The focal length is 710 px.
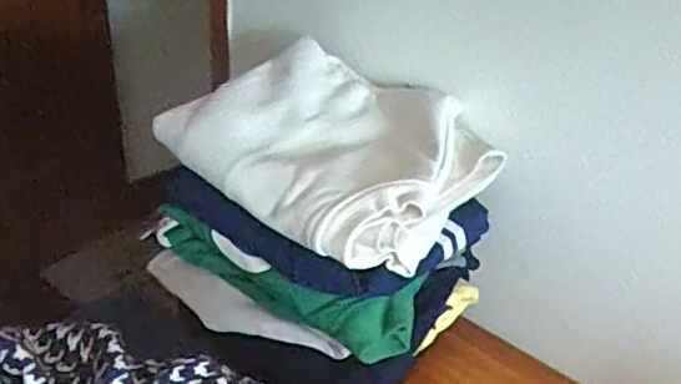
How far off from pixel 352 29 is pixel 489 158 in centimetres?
26.7

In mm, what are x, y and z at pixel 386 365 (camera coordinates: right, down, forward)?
(41, 155, 631)

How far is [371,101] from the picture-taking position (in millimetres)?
686

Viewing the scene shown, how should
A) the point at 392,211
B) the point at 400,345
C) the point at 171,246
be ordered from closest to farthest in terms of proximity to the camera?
the point at 392,211 < the point at 400,345 < the point at 171,246

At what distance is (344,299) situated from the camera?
0.57 m

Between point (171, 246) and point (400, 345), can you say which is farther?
point (171, 246)

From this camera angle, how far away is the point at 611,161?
71.2 cm

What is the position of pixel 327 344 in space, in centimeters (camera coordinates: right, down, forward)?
(-1.1, 13.1, 60.6)

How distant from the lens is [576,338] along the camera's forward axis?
29.75 inches

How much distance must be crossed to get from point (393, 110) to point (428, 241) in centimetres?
14.8

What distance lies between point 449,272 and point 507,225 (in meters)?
0.09

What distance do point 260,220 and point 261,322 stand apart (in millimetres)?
96

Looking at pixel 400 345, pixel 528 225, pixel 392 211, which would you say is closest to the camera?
pixel 392 211

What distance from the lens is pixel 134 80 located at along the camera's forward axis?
0.77 meters

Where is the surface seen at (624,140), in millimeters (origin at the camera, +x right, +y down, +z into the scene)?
(286, -52, 715)

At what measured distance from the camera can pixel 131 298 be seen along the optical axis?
66.2 centimetres

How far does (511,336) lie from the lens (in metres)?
0.77

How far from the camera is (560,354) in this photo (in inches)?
30.13

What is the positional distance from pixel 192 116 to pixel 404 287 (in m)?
0.24

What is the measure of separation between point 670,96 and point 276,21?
15.48 inches

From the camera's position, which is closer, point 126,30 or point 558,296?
point 126,30

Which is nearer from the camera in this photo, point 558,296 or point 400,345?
point 400,345

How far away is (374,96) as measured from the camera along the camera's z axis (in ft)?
2.27
